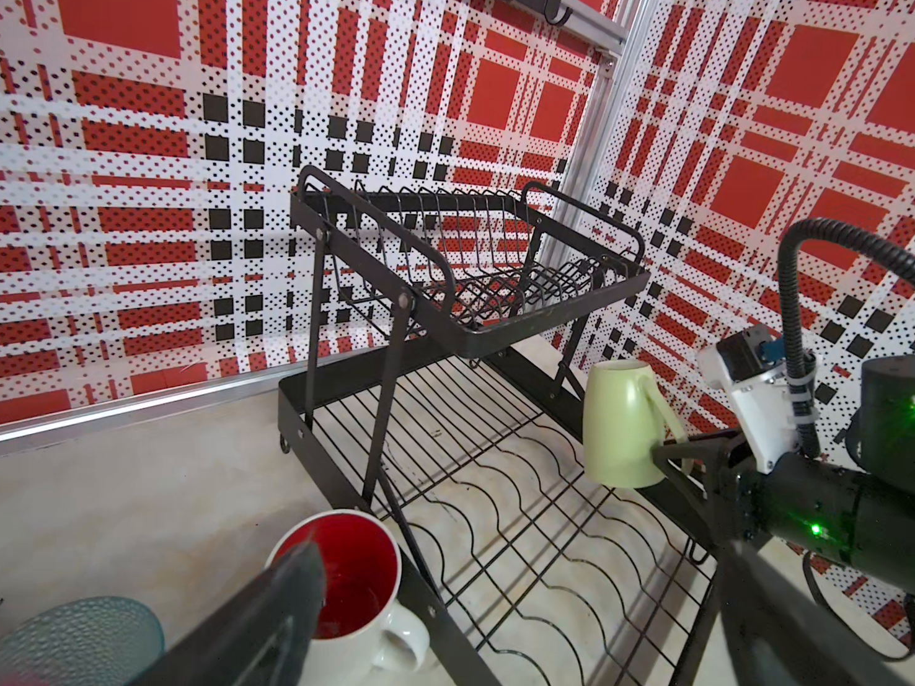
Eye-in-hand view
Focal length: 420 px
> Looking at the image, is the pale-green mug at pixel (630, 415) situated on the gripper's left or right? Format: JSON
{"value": "right"}
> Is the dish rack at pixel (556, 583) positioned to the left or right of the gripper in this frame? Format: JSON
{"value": "right"}
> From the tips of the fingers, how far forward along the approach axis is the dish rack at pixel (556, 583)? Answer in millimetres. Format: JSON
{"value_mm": 188}
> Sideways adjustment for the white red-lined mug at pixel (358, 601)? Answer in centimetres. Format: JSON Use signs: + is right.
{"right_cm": -12.2}
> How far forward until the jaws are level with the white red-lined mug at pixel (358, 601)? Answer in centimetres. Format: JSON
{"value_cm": 13.8}
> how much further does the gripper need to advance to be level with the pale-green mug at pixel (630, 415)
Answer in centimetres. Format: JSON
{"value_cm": 25.3}
